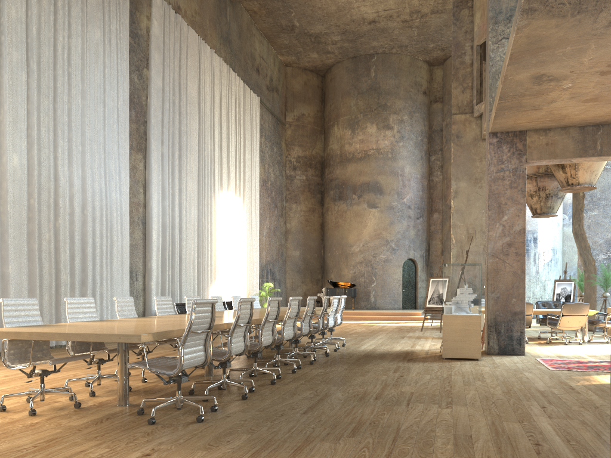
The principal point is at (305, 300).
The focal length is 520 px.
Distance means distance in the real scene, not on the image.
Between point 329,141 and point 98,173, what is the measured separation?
15254 millimetres

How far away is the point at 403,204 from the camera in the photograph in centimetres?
2313

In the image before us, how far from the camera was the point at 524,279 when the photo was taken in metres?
8.97

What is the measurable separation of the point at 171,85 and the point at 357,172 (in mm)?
10954

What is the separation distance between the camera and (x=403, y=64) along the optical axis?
75.6 feet

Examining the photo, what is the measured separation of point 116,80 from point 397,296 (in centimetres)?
1487

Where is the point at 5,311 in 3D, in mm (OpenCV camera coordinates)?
(-2736, 107, 4775)

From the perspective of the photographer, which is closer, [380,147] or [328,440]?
[328,440]

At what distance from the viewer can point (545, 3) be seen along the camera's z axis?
5032 millimetres

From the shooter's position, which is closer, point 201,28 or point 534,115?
point 534,115

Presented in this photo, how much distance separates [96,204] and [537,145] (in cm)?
859

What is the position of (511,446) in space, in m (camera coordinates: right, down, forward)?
(1.43, 1.03, 3.66)

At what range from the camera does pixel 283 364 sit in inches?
309

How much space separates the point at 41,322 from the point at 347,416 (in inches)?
123

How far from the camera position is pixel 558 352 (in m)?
9.44

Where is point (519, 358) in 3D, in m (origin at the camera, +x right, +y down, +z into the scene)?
(3.50, 0.96, 8.58)

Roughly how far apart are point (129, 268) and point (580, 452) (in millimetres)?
10696

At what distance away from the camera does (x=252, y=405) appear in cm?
501

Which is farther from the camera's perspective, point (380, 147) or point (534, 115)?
point (380, 147)

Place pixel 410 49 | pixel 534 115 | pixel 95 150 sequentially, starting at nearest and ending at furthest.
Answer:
pixel 534 115
pixel 95 150
pixel 410 49

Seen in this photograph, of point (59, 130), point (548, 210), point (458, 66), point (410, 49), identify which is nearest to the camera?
point (59, 130)

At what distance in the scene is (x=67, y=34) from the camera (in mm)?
10204

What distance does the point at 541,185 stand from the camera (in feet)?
55.7
